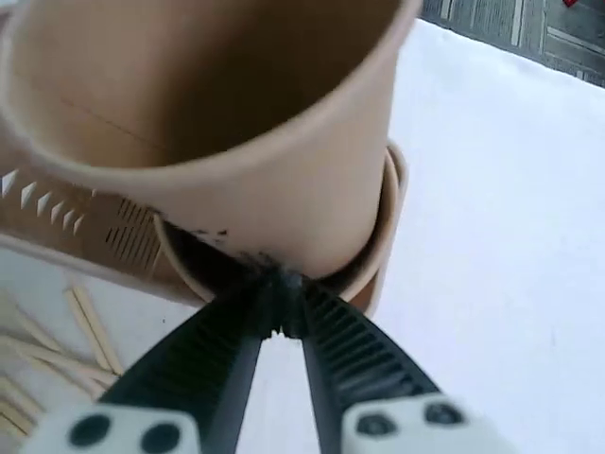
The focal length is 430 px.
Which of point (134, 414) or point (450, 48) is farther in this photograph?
point (450, 48)

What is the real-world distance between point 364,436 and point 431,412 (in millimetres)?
14

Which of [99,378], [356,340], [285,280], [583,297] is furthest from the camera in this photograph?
[583,297]

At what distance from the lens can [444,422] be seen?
2.95 inches

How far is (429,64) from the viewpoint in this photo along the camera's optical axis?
328mm

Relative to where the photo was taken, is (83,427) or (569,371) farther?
(569,371)

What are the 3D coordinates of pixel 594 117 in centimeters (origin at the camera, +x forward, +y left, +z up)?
(34.2, -23.6, 8.2)

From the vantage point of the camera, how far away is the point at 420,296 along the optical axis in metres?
0.296

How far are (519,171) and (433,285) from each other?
0.367ft

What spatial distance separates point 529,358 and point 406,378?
26.1 cm

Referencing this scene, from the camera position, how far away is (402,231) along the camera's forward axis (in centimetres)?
30.2

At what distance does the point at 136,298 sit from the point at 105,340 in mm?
30

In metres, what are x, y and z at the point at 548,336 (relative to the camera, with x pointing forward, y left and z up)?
(0.304, -0.177, -0.081)

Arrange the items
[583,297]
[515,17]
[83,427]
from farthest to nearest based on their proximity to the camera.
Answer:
[515,17] > [583,297] > [83,427]

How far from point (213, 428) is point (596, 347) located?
1.077ft

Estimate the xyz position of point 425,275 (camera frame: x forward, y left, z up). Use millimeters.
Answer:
(299, -89, -38)

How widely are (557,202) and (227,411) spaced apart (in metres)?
0.318

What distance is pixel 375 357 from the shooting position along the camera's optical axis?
0.095 meters

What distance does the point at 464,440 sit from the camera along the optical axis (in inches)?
2.86

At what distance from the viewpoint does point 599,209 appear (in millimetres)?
328

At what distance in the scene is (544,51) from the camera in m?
1.308

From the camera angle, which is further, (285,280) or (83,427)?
(285,280)

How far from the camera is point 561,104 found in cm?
33.9
